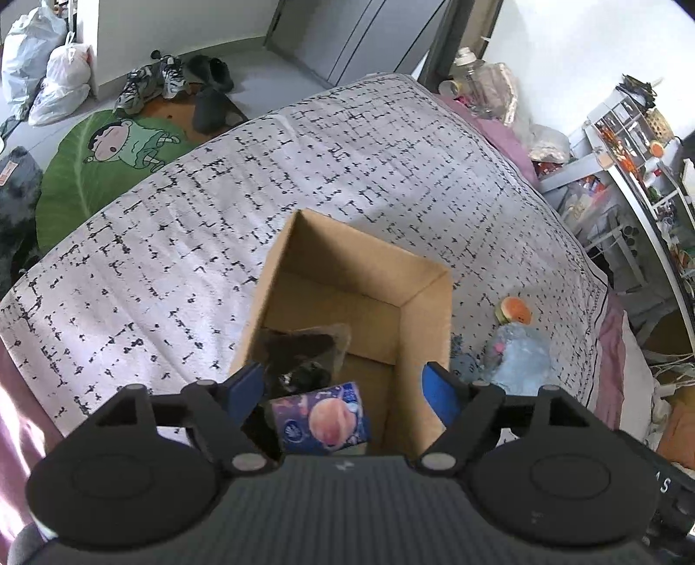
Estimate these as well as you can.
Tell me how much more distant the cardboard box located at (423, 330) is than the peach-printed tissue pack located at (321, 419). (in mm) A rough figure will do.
about 70 mm
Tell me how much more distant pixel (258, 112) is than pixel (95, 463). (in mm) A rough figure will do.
about 1042 mm
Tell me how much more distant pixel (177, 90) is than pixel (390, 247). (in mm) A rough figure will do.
about 613 mm
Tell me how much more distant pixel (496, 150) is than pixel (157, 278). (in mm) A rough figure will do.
about 417 mm
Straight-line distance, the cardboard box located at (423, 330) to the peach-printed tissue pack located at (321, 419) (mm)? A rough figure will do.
about 132 mm
